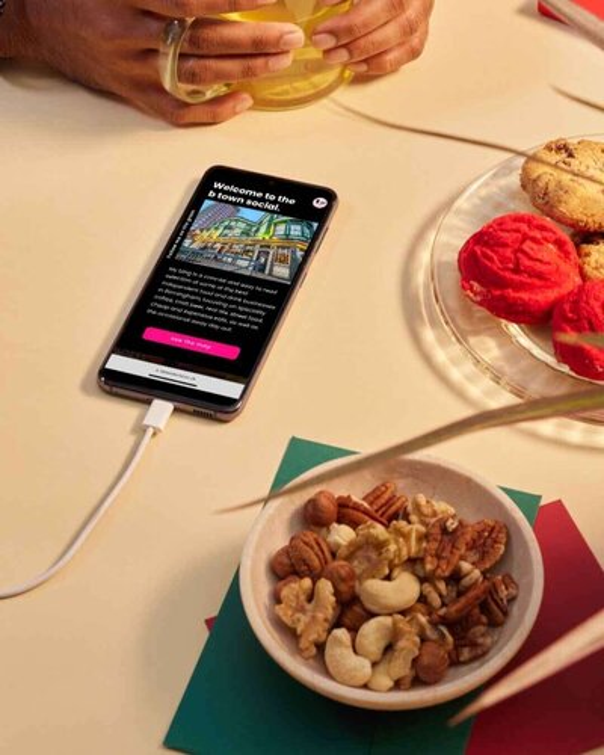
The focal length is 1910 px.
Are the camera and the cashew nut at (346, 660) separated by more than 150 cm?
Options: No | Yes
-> No
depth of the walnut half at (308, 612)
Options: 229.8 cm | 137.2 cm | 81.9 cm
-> 81.9 cm
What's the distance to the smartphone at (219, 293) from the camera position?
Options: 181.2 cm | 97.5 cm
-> 97.5 cm
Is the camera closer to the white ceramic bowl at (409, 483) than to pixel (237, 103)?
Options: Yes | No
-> Yes
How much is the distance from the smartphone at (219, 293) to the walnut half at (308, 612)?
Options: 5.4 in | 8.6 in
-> 8.6 in
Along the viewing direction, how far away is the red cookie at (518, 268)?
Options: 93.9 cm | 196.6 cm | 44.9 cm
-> 93.9 cm
